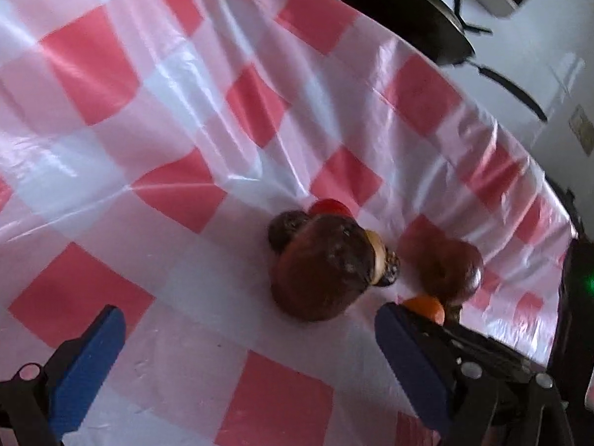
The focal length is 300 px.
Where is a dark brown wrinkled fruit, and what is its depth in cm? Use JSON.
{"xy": [322, 270], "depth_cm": 14.9}
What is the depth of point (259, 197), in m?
0.247
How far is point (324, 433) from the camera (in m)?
0.129
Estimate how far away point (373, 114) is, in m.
0.235
